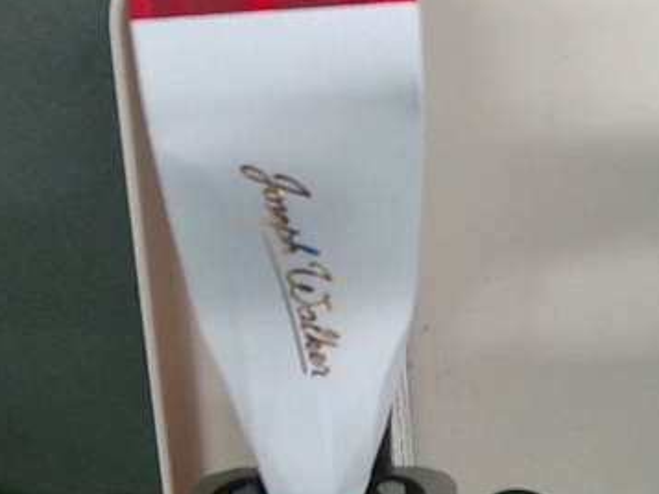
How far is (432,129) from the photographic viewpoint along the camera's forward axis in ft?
0.603

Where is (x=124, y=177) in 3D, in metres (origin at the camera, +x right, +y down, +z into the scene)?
(-0.054, -0.018, 0.192)

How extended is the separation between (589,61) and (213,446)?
14.7 cm

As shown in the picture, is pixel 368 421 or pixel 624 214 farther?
pixel 624 214

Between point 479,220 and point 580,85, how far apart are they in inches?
1.74

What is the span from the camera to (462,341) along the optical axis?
0.200 meters

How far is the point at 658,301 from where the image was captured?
0.195 metres

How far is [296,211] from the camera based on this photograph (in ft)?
0.348

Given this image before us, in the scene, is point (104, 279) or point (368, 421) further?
point (104, 279)

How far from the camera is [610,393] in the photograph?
0.203 m

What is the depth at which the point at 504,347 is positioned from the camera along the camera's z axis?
200 millimetres

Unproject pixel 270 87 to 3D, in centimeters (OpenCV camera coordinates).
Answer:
(-0.8, -2.3, 10.2)

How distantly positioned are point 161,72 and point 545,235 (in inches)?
4.84

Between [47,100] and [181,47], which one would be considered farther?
[47,100]

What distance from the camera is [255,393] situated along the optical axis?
11.2 cm

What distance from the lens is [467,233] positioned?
0.628ft

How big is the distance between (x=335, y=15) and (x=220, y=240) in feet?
0.121

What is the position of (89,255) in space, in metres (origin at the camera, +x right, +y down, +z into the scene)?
(-0.064, 0.002, 0.198)

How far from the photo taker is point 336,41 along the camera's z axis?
0.100 m

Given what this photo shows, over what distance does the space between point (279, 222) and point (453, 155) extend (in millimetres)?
91
